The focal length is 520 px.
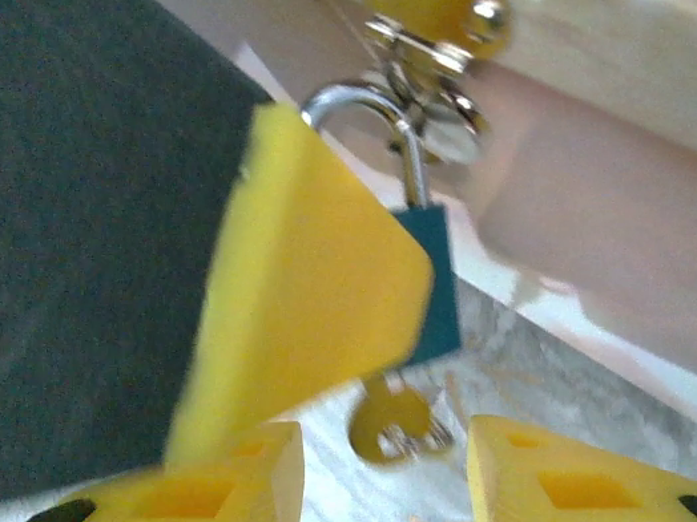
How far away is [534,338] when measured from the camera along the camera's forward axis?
17.3 cm

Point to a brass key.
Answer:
(391,428)

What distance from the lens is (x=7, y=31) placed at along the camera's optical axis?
3.8cm

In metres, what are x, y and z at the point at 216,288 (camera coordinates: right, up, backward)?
(-0.011, -0.002, -0.046)

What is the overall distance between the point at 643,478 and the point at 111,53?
0.08 metres

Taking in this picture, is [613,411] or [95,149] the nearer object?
[95,149]

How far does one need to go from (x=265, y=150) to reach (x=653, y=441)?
168mm

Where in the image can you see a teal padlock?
(439, 287)

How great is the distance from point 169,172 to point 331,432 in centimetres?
15.7

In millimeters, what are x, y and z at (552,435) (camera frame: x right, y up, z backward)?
(33, -28, -81)

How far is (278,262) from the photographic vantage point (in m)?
0.05

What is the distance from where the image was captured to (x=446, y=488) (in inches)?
6.74

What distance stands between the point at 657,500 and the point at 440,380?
0.388 feet

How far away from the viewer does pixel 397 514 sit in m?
0.17

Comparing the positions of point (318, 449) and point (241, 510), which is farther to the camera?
point (318, 449)

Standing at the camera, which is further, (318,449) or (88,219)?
(318,449)

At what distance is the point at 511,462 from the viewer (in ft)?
0.24

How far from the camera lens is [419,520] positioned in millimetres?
172

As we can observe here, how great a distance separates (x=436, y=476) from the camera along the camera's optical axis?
0.17 metres
